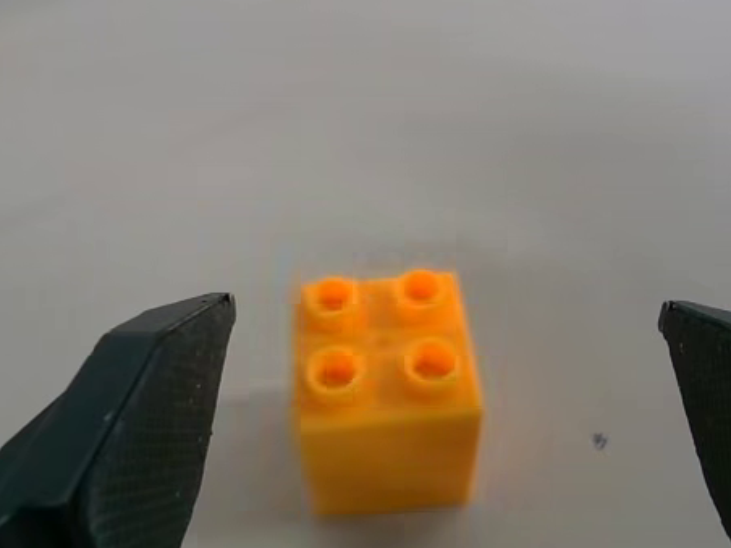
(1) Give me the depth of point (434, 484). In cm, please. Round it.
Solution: It's about 12 centimetres away.
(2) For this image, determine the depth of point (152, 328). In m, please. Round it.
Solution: It's roughly 0.08 metres from the lens.
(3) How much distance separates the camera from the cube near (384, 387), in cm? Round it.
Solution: Roughly 11 centimetres from the viewpoint.
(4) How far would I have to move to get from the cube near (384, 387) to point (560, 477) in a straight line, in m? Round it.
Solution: ~0.04 metres
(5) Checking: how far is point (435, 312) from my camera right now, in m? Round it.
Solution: Depth: 0.12 metres.
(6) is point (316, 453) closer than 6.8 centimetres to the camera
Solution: No
